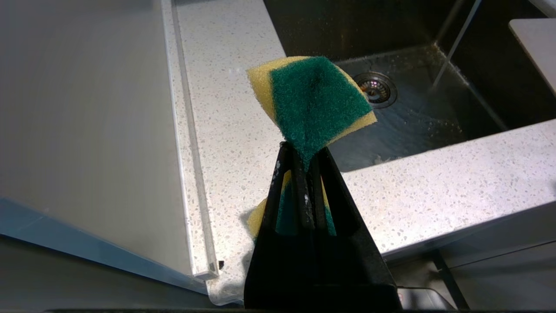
For this image, determine the depth of the spot at pixel x=434, y=227. Measure in mm.
Answer:
I'd say 308 millimeters.
Distance from camera: which is greater, the spot at pixel x=406, y=247 or the spot at pixel x=436, y=161?
Answer:
It's the spot at pixel x=436, y=161.
For my depth test, please say which of the spot at pixel x=210, y=59 and the spot at pixel x=196, y=293 is the farther object.
Answer:
The more distant is the spot at pixel x=210, y=59.
Checking: how far is the spot at pixel x=220, y=300 from my camera right now in mm?
Answer:
I'd say 278 millimeters.
How far does the camera sit from the spot at pixel x=246, y=247 in mm?
Answer:
Its depth is about 301 millimeters.
